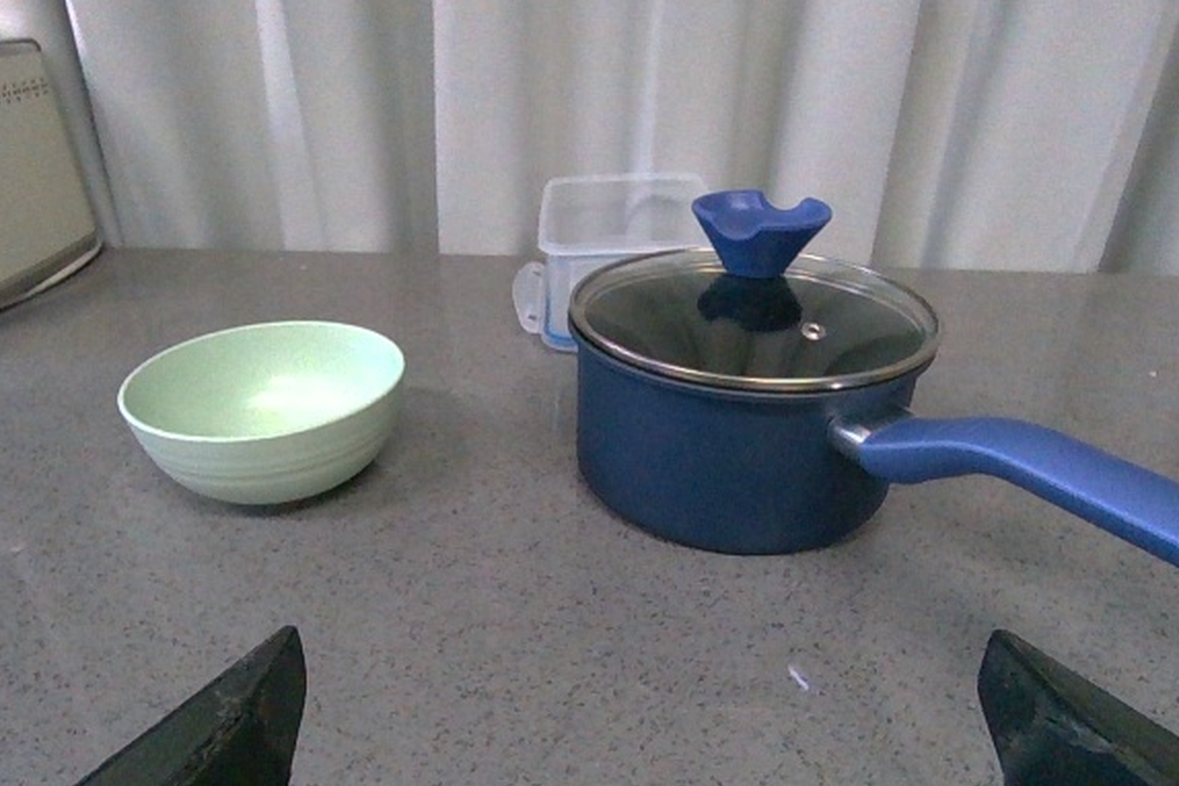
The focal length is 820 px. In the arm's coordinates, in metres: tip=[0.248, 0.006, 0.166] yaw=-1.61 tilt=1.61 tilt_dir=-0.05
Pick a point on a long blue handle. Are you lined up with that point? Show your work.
Long blue handle: pixel (1147, 509)
Where the gripper would land, going straight down: below the picture
Offset right in the picture ≈ 0.155 m
Offset up in the picture ≈ 0.118 m
Picture right, in the arm's axes = (cos(yaw), sin(yaw)) = (cos(-1.61), sin(-1.61)) = (-0.039, -0.999)
Picture up, in the arm's axes = (-sin(yaw), cos(yaw)) = (0.999, -0.039)
Move = offset right · picture right + offset up · picture up = 0.155 · (-0.039, -0.999) + 0.118 · (0.999, -0.039) = (0.112, -0.159) m
Goal = tip + move = (0.248, 0.006) + (0.112, -0.159) = (0.360, -0.153) m
Distance to move = √(0.112² + (-0.159)²) = 0.194 m
Lined up (within 0.02 m)? 0.194 ≥ 0.02, so no
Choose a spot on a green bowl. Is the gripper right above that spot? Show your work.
Green bowl: pixel (264, 414)
Where the gripper would land, going straight down: below the picture
Offset right in the picture ≈ -0.172 m
Offset up in the picture ≈ 0.328 m
Picture right, in the arm's axes = (cos(yaw), sin(yaw)) = (cos(-1.61), sin(-1.61)) = (-0.039, -0.999)
Picture up, in the arm's axes = (-sin(yaw), cos(yaw)) = (0.999, -0.039)
Move = offset right · picture right + offset up · picture up = -0.172 · (-0.039, -0.999) + 0.328 · (0.999, -0.039) = (0.334, 0.159) m
Goal = tip + move = (0.248, 0.006) + (0.334, 0.159) = (0.582, 0.165) m
Distance to move = √(0.334² + 0.159²) = 0.370 m
Lined up (within 0.02 m)? 0.370 ≥ 0.02, so no
